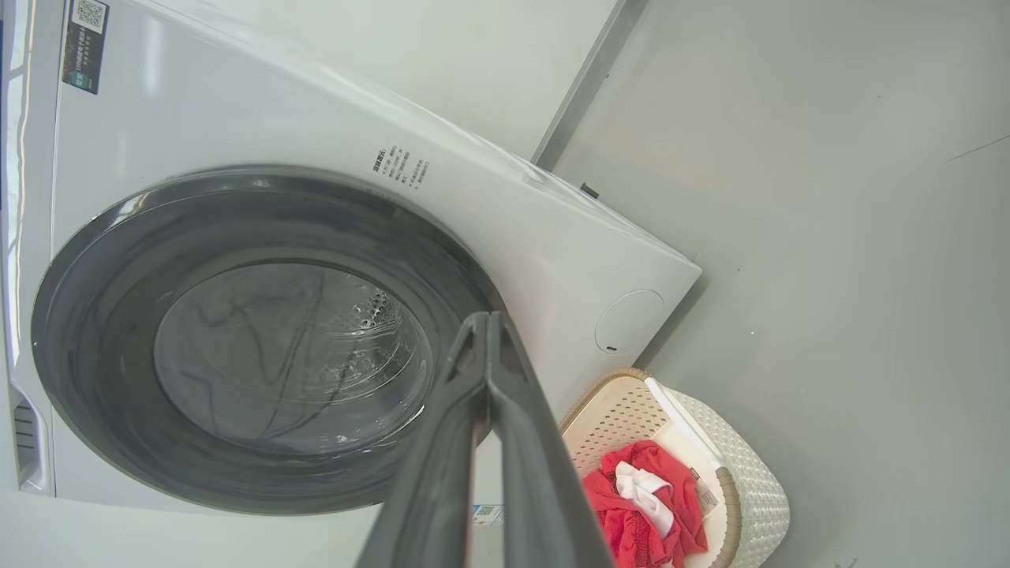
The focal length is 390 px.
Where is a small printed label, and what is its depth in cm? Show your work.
Position in the image: (398, 164)
Edges: (377, 155), (425, 176)
Apparent size = √((425 − 377)² + (176 − 155)²) = 52 px
Real size ≈ 4.6 cm
Distance from the camera = focal length × real size / apparent size = 390 × 4.6 / 52 = 34.5 cm
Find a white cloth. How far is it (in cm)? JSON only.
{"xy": [640, 483], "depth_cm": 48.3}
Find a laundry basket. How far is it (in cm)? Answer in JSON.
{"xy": [629, 411], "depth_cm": 52.3}
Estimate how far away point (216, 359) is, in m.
0.44
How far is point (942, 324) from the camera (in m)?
0.33
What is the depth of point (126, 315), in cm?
35.0
